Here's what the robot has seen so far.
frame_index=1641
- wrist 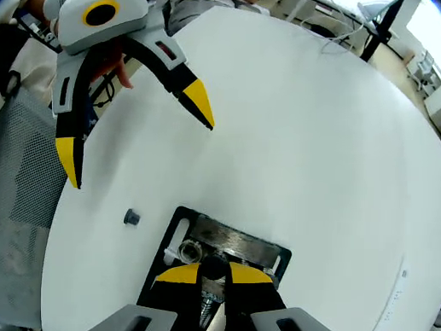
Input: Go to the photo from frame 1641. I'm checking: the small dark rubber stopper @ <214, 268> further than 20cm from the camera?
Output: Nope
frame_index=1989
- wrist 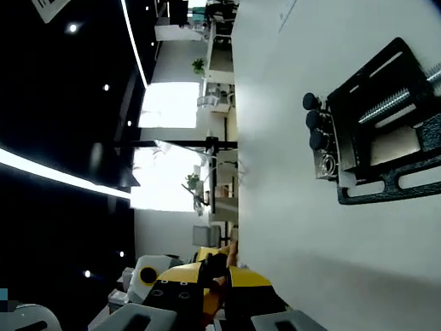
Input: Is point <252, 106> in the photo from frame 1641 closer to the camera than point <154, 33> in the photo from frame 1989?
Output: Yep
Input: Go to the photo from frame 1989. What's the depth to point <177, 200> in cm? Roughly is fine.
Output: 379cm
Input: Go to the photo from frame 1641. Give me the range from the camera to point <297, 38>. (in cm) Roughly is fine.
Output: 31cm
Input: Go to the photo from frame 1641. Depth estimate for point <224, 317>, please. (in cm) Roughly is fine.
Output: 13cm
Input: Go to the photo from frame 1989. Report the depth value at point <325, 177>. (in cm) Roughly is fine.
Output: 16cm
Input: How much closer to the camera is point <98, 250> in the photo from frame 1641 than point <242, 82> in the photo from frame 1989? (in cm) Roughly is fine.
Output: 49cm
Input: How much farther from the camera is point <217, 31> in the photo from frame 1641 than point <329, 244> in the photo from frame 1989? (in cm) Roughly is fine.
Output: 12cm
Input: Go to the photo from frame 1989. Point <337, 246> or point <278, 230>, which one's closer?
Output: Point <337, 246>
